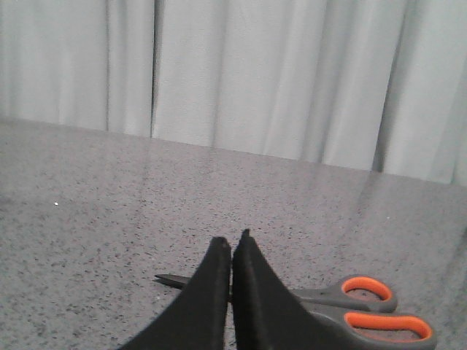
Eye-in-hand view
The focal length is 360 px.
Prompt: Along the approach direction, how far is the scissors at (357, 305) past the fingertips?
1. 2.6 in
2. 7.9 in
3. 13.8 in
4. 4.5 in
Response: 4

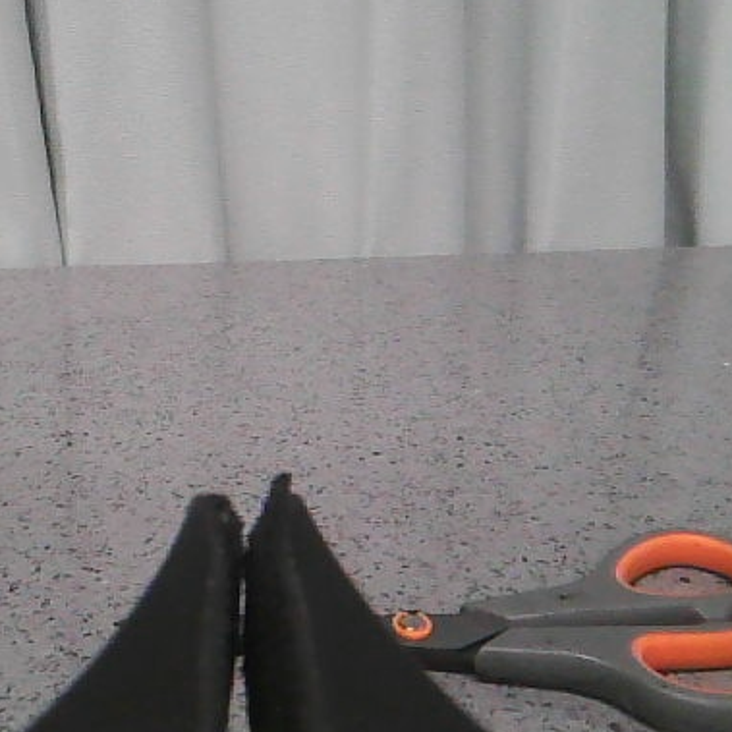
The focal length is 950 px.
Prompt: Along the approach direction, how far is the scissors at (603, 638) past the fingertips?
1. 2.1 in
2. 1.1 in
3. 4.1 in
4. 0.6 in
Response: 3

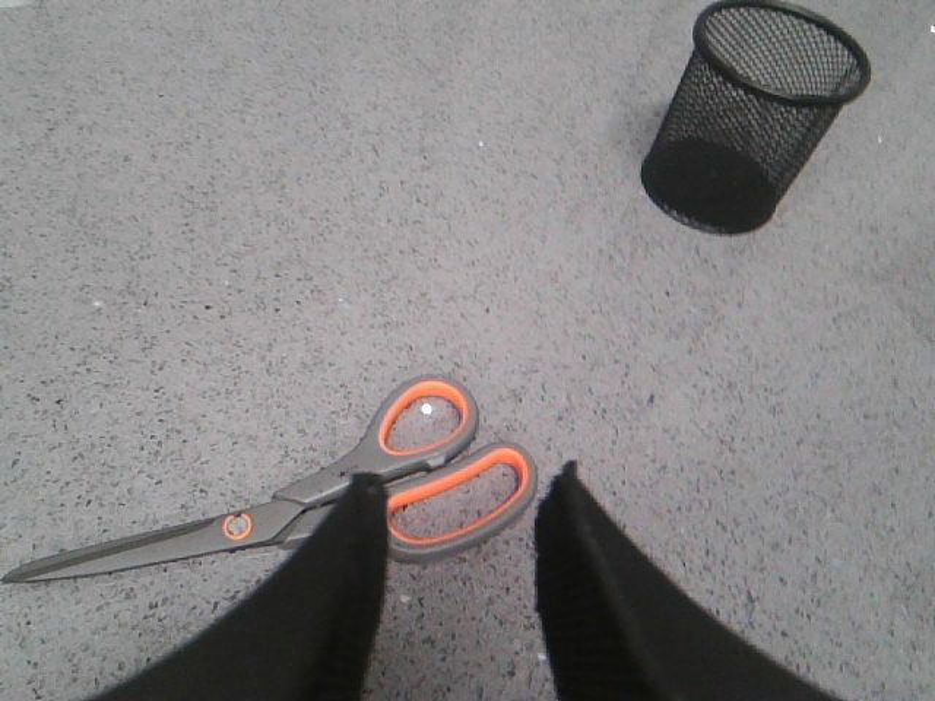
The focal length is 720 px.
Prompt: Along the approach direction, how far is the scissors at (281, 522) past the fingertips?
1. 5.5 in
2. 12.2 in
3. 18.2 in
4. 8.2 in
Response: 1

